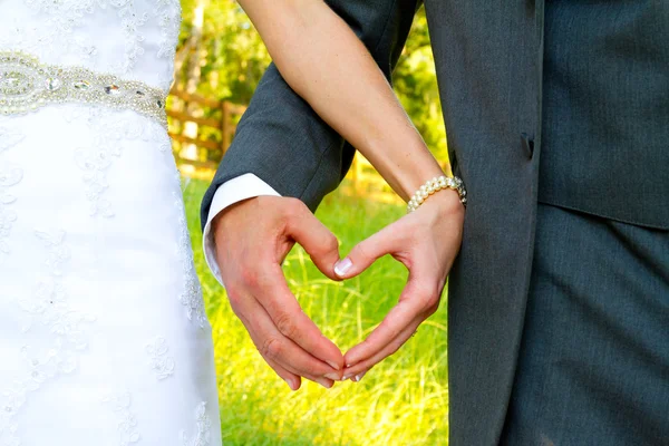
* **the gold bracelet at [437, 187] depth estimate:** 118.1 cm.
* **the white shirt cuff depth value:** 116.0 cm.
